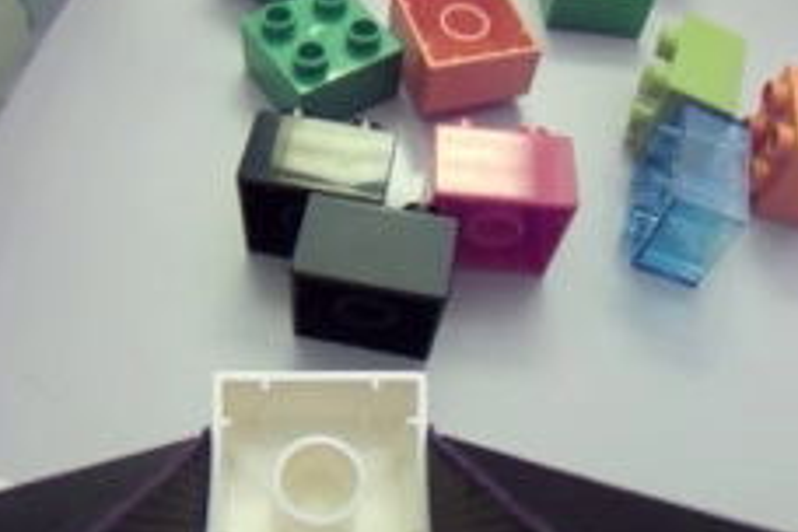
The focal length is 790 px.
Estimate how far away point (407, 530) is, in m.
0.11
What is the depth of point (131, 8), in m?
0.23
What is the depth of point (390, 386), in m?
0.12
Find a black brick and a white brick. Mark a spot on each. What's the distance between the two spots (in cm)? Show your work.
Black brick: at (376, 271), depth ≈ 15.3 cm
White brick: at (320, 477), depth ≈ 11.4 cm
Difference in the image plane ≈ 3.1 cm
Depth difference = 15.3 − 11.4 = 3.9 cm
Straight-line distance = √(difference in the image plane² + depth difference²) = √(3.1² + 3.9²) = 5.0 cm
